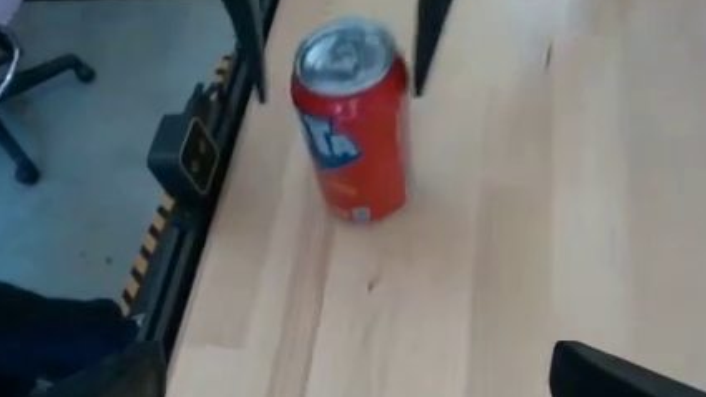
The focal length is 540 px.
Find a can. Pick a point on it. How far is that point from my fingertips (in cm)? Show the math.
Where the fingertips would meet: pixel (363, 372), depth ~ 10.9 cm
Can: pixel (351, 72), depth ~ 27.5 cm
Ahead = object depth - fingertip depth = 27.5 - 10.9 = 16.6 cm
Right of the fingertips ~ 1.0 cm
Down from the fingertips ~ -12.5 cm
Distance = sqrt(ahead**2 + right**2 + down**2) = sqrt(16.6**2 + 1.0**2 + (-12.5)**2) = 20.8 cm
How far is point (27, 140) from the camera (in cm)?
168.0
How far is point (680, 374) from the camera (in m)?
0.298
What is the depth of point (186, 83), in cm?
166.0
